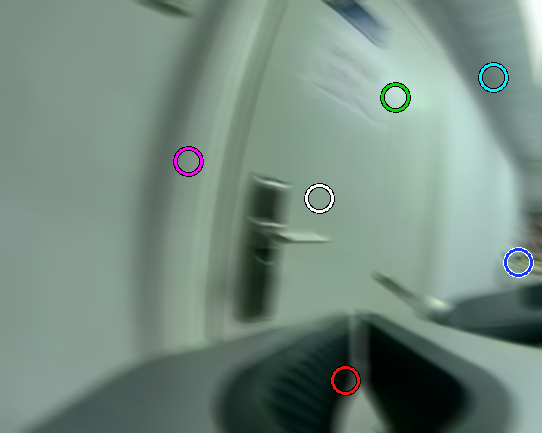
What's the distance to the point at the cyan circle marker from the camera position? 52.5 inches
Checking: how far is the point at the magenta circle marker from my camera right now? 18.1 inches
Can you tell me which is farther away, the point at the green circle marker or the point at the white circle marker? the point at the green circle marker
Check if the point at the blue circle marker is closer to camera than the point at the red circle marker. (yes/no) no
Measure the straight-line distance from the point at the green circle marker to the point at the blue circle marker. 100.9 inches
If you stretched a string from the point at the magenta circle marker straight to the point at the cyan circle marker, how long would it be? 98.7 inches
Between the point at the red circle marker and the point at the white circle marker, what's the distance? 22.0 inches
